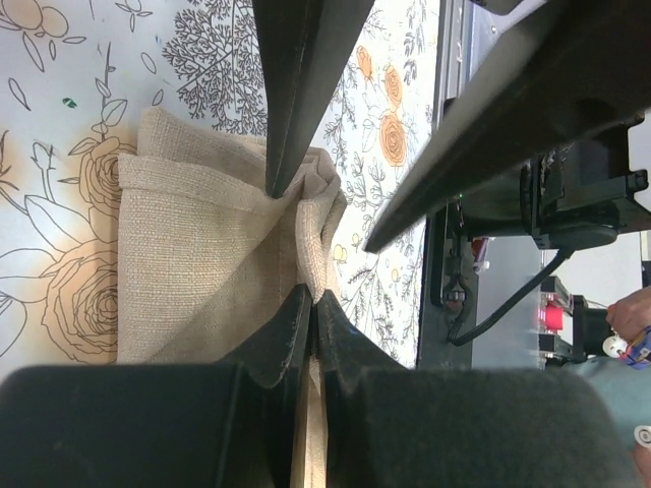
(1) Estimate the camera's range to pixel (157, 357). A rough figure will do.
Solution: 13 centimeters
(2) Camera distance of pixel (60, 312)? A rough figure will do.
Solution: 12 centimeters
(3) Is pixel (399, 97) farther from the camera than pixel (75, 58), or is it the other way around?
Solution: Pixel (399, 97)
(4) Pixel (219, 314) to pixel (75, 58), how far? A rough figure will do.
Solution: 10 centimeters
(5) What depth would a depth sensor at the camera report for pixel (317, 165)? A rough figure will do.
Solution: 16 centimeters
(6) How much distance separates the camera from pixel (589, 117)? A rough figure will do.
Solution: 7 centimeters
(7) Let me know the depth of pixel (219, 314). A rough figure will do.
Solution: 15 centimeters
